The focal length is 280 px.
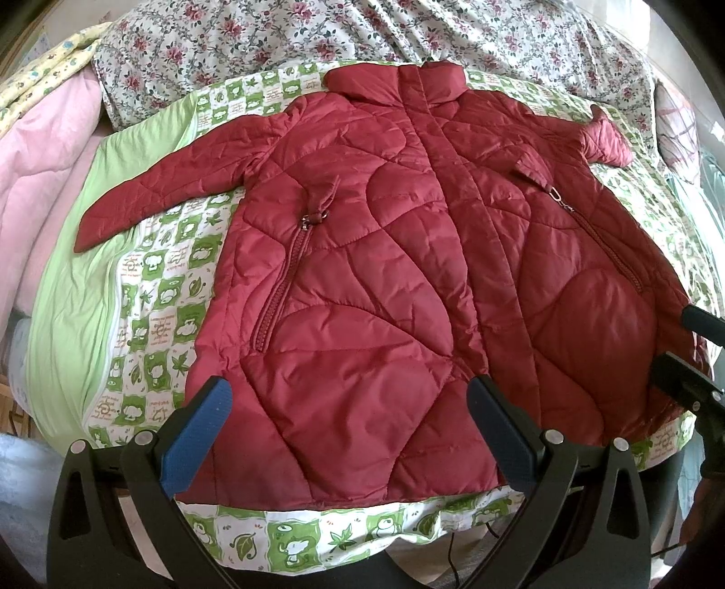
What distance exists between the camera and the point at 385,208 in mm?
266

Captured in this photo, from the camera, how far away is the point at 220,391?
9.9cm

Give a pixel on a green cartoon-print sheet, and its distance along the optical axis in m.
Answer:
(149, 295), 0.281 m

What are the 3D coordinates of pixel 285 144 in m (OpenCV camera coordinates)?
(-0.085, -0.200, 0.323)

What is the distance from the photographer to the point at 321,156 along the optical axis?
304 mm

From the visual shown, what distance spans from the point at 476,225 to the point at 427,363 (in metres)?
0.149

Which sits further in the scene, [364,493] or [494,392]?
[364,493]

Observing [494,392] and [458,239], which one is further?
[458,239]

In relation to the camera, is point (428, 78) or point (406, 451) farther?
point (428, 78)

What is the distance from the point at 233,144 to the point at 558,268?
43.9 cm

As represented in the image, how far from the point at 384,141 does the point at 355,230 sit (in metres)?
0.158

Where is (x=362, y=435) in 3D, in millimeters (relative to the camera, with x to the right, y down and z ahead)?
(8, 90, 165)

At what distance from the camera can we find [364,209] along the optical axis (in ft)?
0.876

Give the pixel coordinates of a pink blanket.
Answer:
[41, 173]

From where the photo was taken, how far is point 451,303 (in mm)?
227

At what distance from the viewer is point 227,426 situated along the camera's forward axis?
0.527 ft

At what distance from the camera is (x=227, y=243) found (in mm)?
258

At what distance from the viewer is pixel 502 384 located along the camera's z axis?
0.187 meters

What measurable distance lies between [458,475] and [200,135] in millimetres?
679
